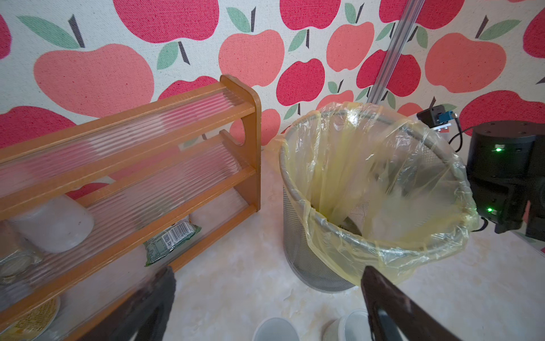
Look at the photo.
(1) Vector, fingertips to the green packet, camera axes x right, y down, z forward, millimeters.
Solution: (-232, 106, 310)
